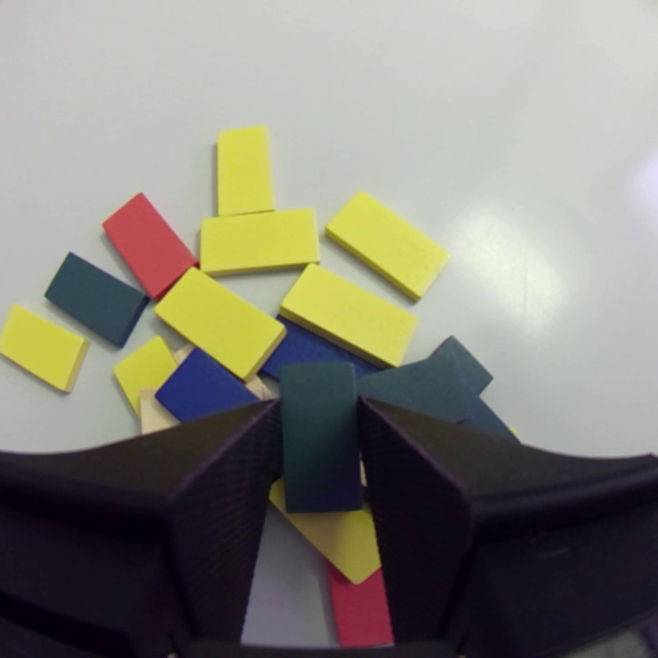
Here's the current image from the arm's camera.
Rotating the image by a half turn, which half holds the dark green domino brick at (89, 293), right or left?
right
If you trim the photo inward from its right edge, which gets cut off first, the yellow brick at (368, 229) or the dark green domino brick at (89, 293)?
the yellow brick
